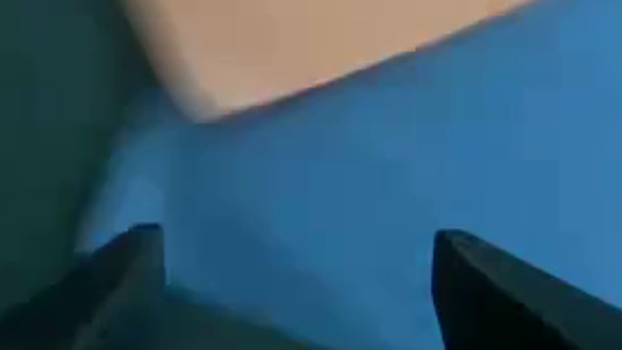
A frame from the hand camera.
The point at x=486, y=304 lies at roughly 9.0cm from the camera.
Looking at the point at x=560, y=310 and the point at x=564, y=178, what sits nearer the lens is the point at x=560, y=310.
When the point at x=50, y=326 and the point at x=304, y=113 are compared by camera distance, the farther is the point at x=304, y=113.
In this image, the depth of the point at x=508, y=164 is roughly 14.9cm.
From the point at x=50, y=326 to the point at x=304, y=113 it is 7.9cm.
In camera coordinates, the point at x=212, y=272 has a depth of 12.9cm.
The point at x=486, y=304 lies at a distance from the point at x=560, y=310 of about 1.1cm.
